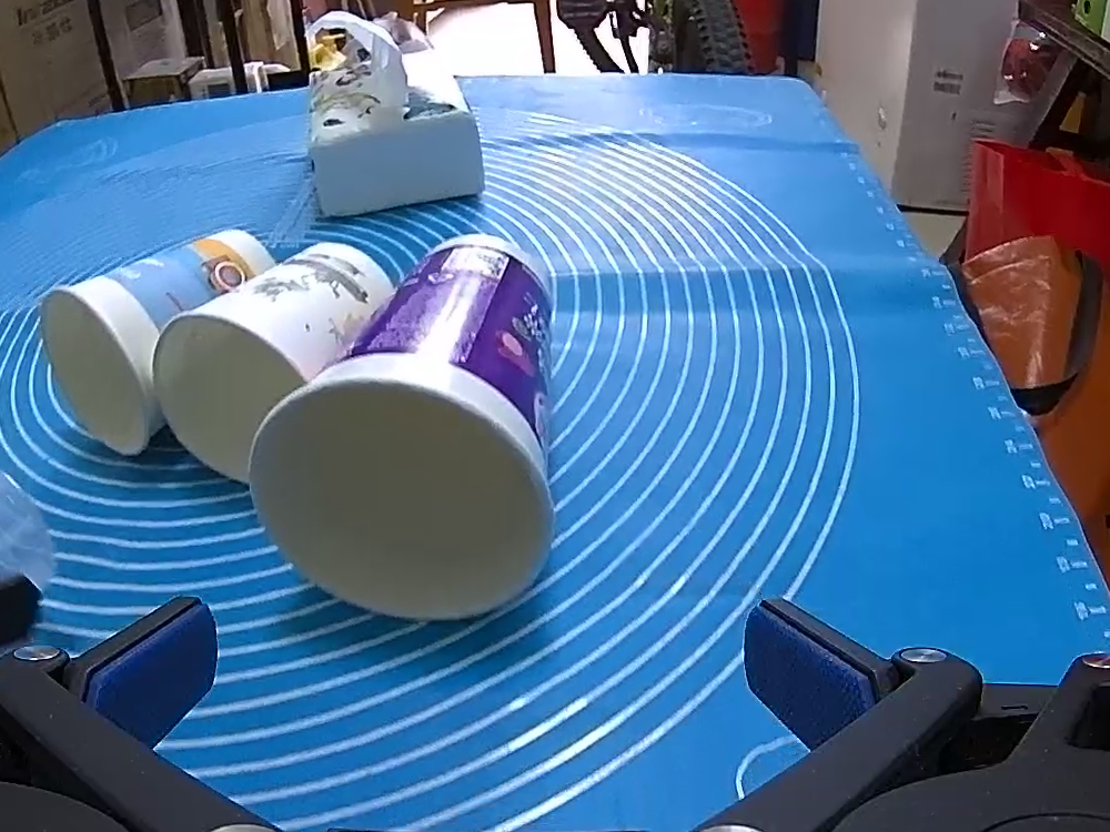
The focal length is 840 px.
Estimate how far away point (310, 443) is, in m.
0.204
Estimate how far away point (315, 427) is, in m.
0.200
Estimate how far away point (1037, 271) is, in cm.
59.0
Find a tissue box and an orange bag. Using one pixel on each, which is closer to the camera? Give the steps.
Tissue box: pixel (430, 154), depth ≈ 42.0 cm
Orange bag: pixel (1078, 369), depth ≈ 52.5 cm
Comparison: 42.0 < 52.5
Closer to the camera: tissue box
